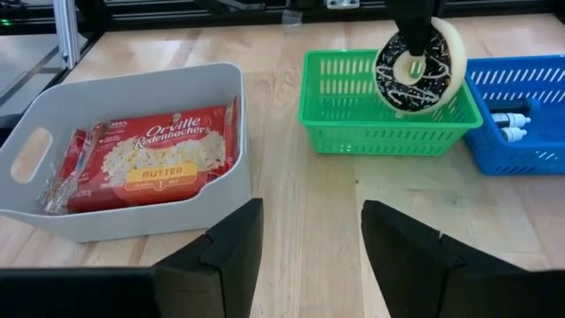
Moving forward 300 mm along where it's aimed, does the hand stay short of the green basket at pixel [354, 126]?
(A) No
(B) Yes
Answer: (A) No
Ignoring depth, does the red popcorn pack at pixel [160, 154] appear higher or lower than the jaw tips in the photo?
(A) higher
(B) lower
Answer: (A) higher
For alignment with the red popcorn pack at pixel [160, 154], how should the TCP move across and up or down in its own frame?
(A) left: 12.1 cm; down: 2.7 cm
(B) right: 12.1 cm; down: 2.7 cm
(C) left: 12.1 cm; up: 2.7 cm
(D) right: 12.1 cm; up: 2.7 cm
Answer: (A) left: 12.1 cm; down: 2.7 cm
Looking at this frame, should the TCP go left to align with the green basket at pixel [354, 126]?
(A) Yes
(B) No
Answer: (B) No
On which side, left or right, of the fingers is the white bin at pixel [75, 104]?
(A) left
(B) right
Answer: (A) left
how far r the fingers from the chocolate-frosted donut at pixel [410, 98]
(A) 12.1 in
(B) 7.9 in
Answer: (B) 7.9 in
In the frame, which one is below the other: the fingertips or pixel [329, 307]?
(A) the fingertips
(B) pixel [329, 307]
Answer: (B) pixel [329, 307]
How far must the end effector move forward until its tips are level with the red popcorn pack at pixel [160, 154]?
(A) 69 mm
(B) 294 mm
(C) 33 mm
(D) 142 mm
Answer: (D) 142 mm
